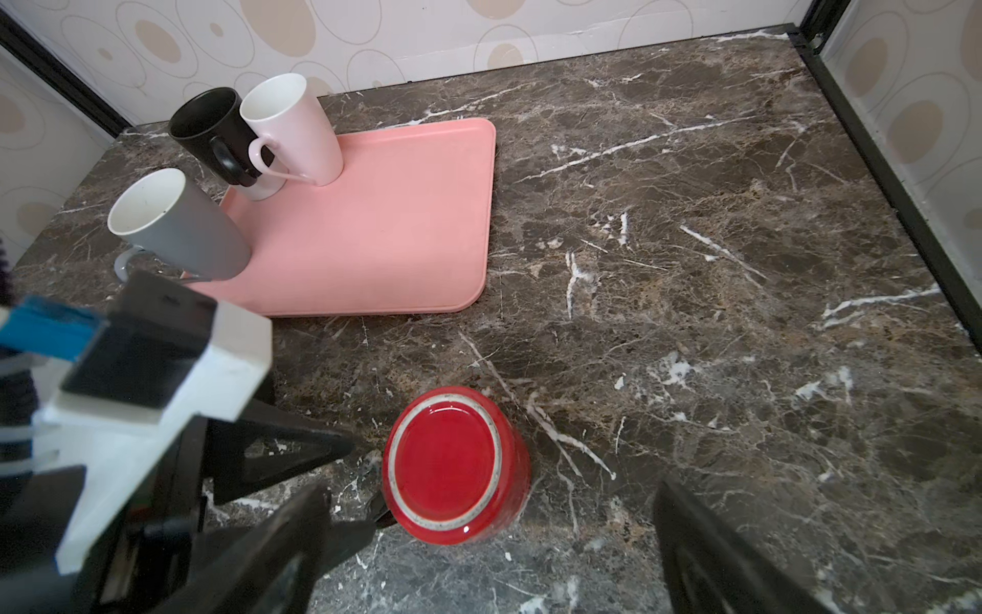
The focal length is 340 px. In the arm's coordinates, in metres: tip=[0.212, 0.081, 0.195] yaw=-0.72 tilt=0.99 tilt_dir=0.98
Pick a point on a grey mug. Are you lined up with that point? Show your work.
Grey mug: pixel (165, 216)
Where the gripper would land, going straight down: (538, 510)
Offset right in the picture ≈ -0.331 m
Offset up in the picture ≈ 0.224 m
Picture right, in the arm's axes = (cos(yaw), sin(yaw)) = (cos(-0.72), sin(-0.72)) = (0.752, -0.659)
Picture up, in the arm's axes = (-sin(yaw), cos(yaw)) = (0.659, 0.752)
Move = offset right × picture right + offset up × picture up = -0.331 × (0.752, -0.659) + 0.224 × (0.659, 0.752) = (-0.101, 0.387) m
Goal = tip + move = (0.212, 0.081) + (-0.101, 0.387) = (0.111, 0.468) m
Length of the move = √((-0.101)² + 0.387²) = 0.400 m
Lined up (within 0.02 m)? 0.400 ≥ 0.02, so no
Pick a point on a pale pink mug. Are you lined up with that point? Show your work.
Pale pink mug: pixel (288, 137)
Where the gripper would land, going straight down: (538, 510)
Offset right in the picture ≈ -0.254 m
Offset up in the picture ≈ 0.341 m
Picture right, in the arm's axes = (cos(yaw), sin(yaw)) = (cos(-0.72), sin(-0.72)) = (0.752, -0.659)
Picture up, in the arm's axes = (-sin(yaw), cos(yaw)) = (0.659, 0.752)
Move = offset right × picture right + offset up × picture up = -0.254 × (0.752, -0.659) + 0.341 × (0.659, 0.752) = (0.034, 0.424) m
Goal = tip + move = (0.212, 0.081) + (0.034, 0.424) = (0.246, 0.505) m
Length of the move = √(0.034² + 0.424²) = 0.425 m
Lined up (within 0.02 m)? 0.425 ≥ 0.02, so no
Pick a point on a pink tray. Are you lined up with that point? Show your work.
Pink tray: pixel (370, 244)
Where the gripper would land, going straight down: (538, 510)
Offset right in the picture ≈ -0.178 m
Offset up in the picture ≈ 0.252 m
Picture right, in the arm's axes = (cos(yaw), sin(yaw)) = (cos(-0.72), sin(-0.72)) = (0.752, -0.659)
Picture up, in the arm's axes = (-sin(yaw), cos(yaw)) = (0.659, 0.752)
Move = offset right × picture right + offset up × picture up = -0.178 × (0.752, -0.659) + 0.252 × (0.659, 0.752) = (0.032, 0.307) m
Goal = tip + move = (0.212, 0.081) + (0.032, 0.307) = (0.244, 0.388) m
Length of the move = √(0.032² + 0.307²) = 0.309 m
Lined up (within 0.02 m)? 0.309 ≥ 0.02, so no
